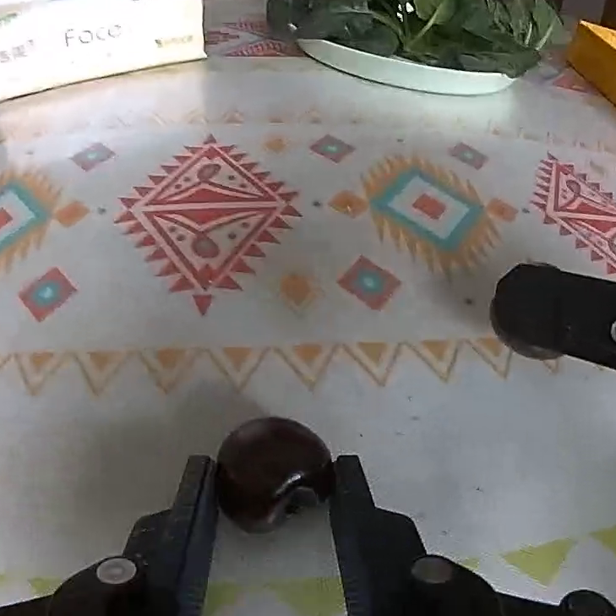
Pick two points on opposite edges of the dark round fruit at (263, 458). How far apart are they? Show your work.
Physical size ~ 2.4 cm
Opposite edges: (244, 423), (292, 512)
Size in the image = sqrt((292 - 244)**2 + (512 - 423)**2) = 101 px
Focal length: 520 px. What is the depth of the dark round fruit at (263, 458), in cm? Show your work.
Distance = focal length * physical size / size in the image = 520 * 2.4 / 101 = 12.4 cm
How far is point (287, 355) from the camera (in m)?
0.16
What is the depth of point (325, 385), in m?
0.15
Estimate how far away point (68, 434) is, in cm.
13.8
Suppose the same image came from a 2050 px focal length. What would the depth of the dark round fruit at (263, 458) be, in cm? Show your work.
Distance = focal length * physical size / size in the image = 2050 * 2.4 / 101 = 48.7 cm
